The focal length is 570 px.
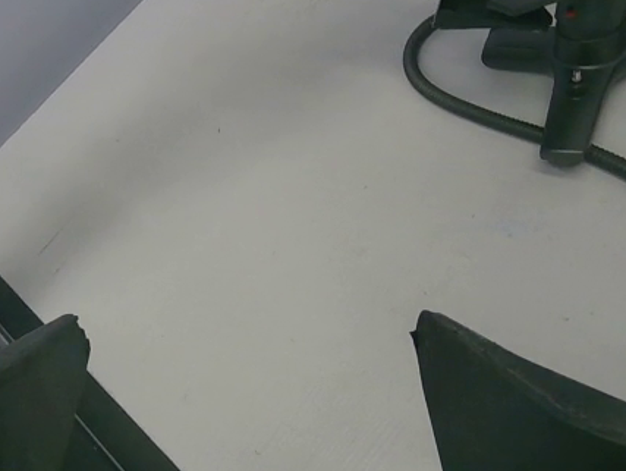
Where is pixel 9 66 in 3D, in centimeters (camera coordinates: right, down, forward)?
(-42.5, -23.7, 77.0)

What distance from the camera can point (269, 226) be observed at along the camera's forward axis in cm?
52.2

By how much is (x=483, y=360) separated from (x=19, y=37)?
0.84 meters

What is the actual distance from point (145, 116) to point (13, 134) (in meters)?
0.21

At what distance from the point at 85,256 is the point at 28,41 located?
1.293ft

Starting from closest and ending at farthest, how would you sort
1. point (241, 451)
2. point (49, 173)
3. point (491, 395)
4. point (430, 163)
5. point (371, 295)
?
point (491, 395) → point (241, 451) → point (371, 295) → point (430, 163) → point (49, 173)

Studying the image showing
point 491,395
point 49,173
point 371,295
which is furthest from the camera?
point 49,173

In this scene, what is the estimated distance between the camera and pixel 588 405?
89 mm

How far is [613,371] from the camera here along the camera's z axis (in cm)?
38.2

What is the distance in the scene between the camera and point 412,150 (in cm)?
52.0

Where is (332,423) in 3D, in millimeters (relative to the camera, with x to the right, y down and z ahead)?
(14, 137, 414)

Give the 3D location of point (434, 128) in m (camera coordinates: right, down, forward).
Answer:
(0.107, -0.095, 0.526)

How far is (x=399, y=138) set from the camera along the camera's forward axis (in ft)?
1.74

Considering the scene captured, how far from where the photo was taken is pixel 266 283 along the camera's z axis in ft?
1.61

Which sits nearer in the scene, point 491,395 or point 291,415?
point 491,395

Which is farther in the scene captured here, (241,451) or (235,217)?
(235,217)

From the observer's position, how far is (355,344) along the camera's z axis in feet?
1.45

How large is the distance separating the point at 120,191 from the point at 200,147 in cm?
9.9

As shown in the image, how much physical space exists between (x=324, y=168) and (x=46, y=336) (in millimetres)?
434

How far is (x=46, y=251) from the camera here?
595 mm

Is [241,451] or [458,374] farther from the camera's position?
[241,451]

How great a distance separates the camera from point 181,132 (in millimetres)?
625

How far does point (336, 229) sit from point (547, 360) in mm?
194
